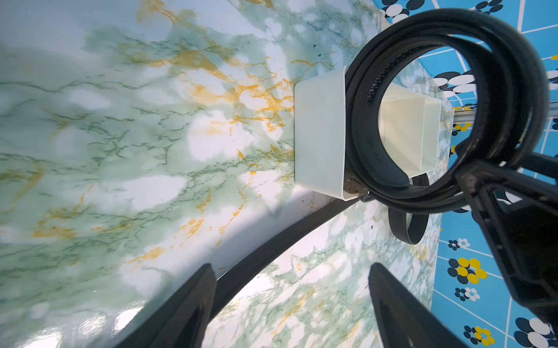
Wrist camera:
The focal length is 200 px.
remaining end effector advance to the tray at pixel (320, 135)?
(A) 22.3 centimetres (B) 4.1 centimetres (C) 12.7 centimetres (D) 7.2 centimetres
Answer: C
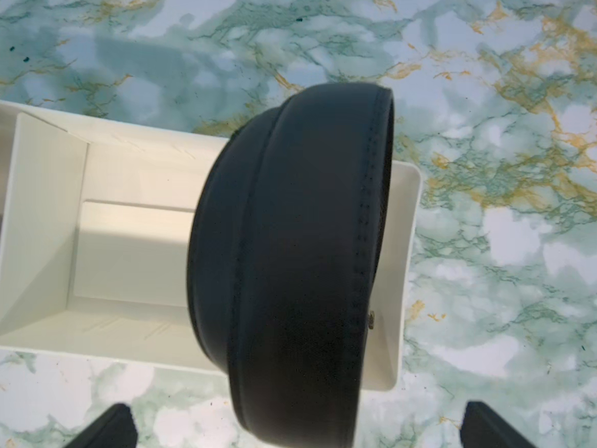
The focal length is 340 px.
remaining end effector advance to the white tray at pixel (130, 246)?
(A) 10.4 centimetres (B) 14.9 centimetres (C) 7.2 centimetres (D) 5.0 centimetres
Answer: B
